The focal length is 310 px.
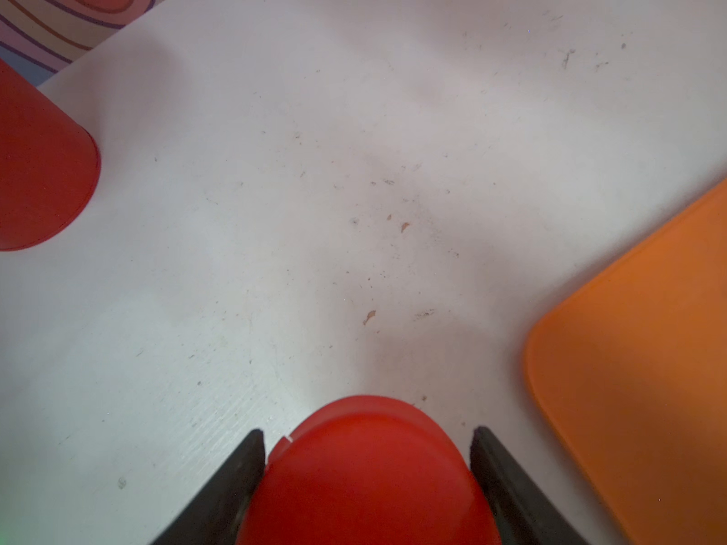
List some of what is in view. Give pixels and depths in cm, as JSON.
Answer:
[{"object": "smooth red plastic jar", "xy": [365, 476], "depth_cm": 7.1}]

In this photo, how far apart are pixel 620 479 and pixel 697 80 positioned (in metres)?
0.29

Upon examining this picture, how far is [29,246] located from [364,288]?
24.1 centimetres

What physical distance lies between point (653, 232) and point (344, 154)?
22.3cm

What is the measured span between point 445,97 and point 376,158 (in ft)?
0.25

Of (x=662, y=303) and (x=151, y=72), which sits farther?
(x=151, y=72)

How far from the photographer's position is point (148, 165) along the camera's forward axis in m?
0.24

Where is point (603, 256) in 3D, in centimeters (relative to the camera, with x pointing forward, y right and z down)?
(20.1, 16.2, -1.0)

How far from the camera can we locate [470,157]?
0.751 feet

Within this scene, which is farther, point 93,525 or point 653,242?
point 653,242

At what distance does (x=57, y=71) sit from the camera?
31.6 centimetres

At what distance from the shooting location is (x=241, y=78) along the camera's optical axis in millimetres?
262

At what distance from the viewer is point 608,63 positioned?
0.25 meters

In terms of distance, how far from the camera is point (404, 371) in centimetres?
18.9

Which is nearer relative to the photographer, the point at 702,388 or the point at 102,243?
the point at 702,388

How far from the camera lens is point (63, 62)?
0.32 m

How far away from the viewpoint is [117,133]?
25.2 centimetres

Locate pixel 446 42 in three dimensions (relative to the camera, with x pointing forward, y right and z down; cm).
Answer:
(26.2, 7.2, -18.6)
